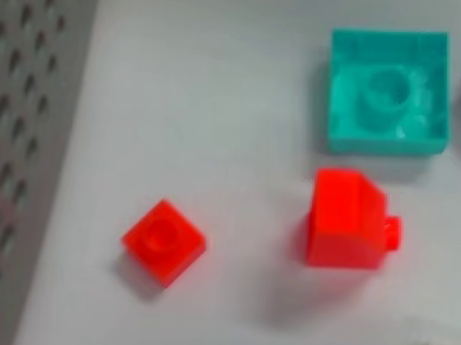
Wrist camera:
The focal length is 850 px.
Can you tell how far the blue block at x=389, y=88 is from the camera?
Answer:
226 millimeters
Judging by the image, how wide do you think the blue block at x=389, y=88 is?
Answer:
31 millimeters
